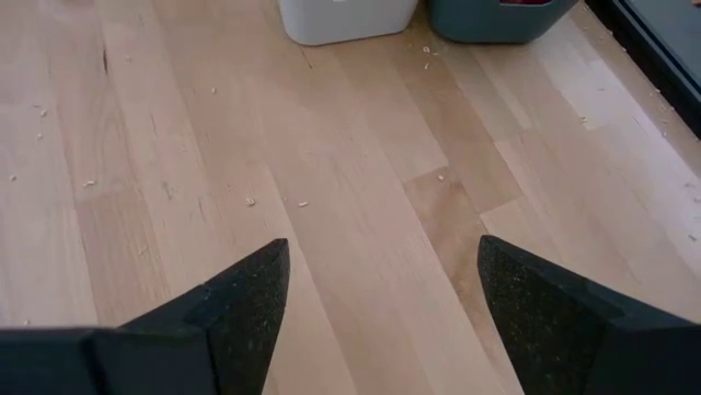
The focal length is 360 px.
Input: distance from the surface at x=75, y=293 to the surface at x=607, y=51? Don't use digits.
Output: Twenty-one inches
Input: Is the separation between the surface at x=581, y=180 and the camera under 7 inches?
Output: No
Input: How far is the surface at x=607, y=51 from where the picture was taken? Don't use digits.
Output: Fifteen inches
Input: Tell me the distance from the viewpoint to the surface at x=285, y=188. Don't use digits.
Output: Eleven inches
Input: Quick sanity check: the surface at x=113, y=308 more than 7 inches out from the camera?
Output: Yes
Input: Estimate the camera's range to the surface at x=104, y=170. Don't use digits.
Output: Eleven inches
